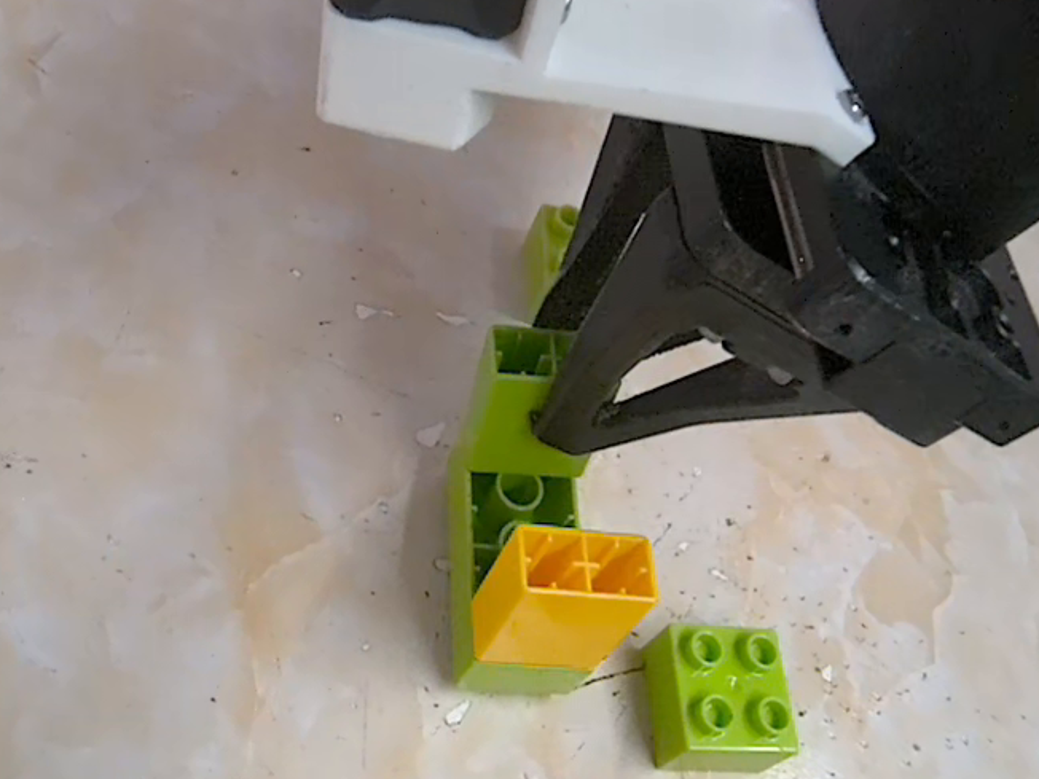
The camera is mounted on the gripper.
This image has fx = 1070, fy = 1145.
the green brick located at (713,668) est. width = 3.6 cm
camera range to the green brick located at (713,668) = 27.7 cm
